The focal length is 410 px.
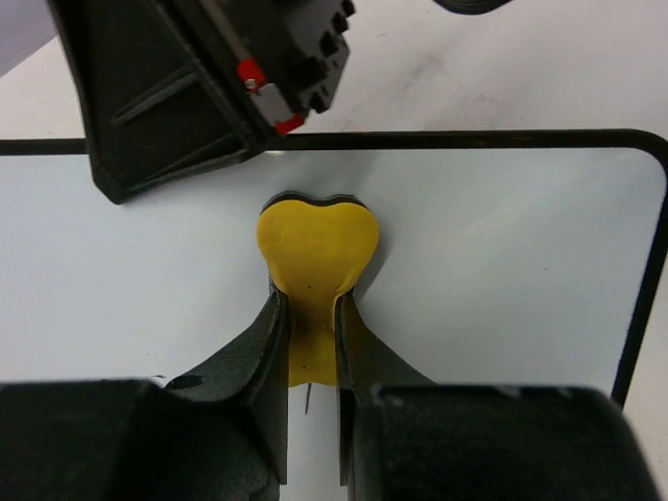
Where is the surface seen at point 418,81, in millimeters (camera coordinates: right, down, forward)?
(70, -142, 334)

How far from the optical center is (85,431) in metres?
0.032

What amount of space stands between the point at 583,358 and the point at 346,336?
0.357 feet

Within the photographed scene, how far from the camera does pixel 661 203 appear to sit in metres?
0.135

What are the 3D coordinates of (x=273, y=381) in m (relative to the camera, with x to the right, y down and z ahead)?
(-0.011, 0.023, 0.075)

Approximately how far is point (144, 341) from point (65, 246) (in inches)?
2.05

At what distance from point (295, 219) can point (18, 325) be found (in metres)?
0.149

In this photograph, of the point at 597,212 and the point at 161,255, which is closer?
the point at 597,212

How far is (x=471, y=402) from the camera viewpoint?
0.033 metres

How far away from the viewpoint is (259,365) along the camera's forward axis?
8.4cm

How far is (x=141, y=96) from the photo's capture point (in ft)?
0.395

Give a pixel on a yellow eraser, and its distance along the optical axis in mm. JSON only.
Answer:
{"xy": [318, 245], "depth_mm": 138}

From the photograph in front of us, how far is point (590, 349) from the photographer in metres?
0.155

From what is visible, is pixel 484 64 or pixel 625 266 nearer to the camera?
pixel 625 266

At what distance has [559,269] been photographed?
0.147m

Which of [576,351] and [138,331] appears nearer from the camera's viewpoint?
[576,351]

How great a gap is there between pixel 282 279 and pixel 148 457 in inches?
4.37

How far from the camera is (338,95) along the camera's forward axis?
0.334 metres
